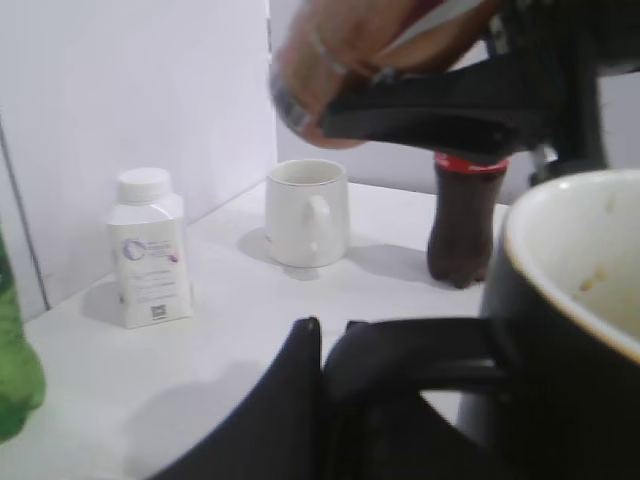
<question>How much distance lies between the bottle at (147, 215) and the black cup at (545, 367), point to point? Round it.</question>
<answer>Around 0.36 m, point to point.</answer>
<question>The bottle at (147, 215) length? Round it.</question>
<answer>around 0.13 m</answer>
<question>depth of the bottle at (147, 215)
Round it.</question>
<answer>Close to 0.39 m.</answer>
